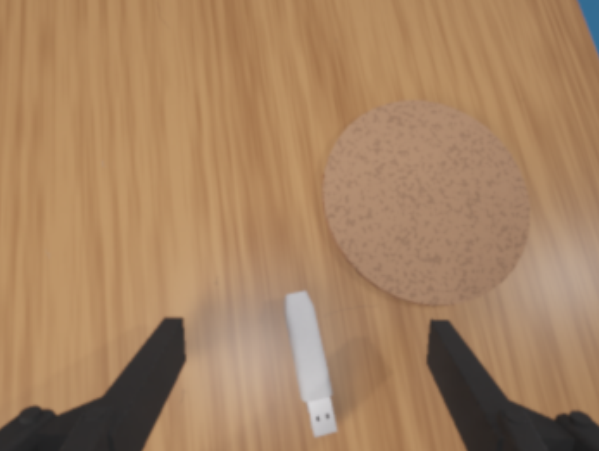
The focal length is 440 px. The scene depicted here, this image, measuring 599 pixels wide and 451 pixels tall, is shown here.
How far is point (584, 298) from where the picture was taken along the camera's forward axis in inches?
7.54

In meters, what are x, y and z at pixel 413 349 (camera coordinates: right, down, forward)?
(0.045, 0.050, 0.176)

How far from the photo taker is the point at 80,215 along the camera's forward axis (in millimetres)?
175

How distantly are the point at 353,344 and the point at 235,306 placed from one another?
4.8 centimetres

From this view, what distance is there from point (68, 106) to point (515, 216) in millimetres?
197

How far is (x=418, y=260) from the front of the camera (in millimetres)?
183

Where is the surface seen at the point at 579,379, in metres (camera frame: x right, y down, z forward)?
(0.116, 0.064, 0.181)

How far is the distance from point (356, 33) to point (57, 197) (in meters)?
0.153

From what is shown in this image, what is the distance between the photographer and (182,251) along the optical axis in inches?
6.93

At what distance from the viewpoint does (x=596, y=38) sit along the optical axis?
0.769ft

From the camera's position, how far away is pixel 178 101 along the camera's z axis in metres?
0.194

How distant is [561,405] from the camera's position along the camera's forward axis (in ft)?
0.582

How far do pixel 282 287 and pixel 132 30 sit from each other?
13.4cm

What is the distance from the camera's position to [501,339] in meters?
0.182
